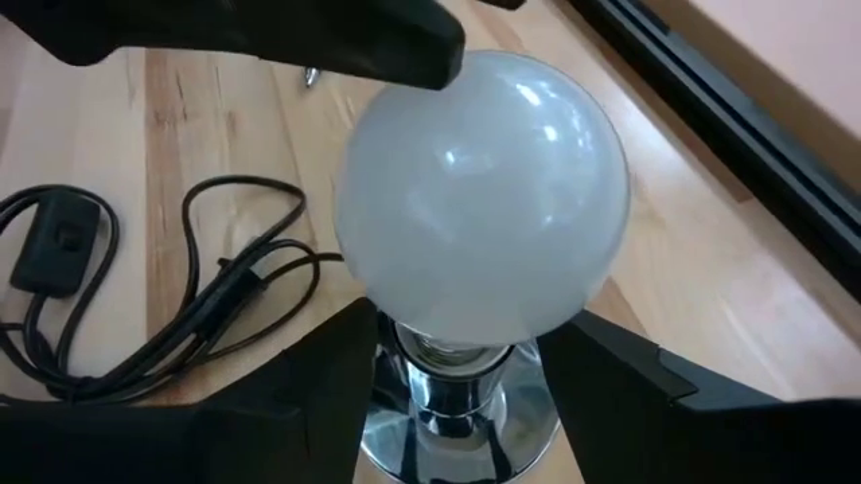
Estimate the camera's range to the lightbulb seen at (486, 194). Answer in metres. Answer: 0.068 m
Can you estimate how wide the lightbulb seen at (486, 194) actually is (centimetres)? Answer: 5.0 cm
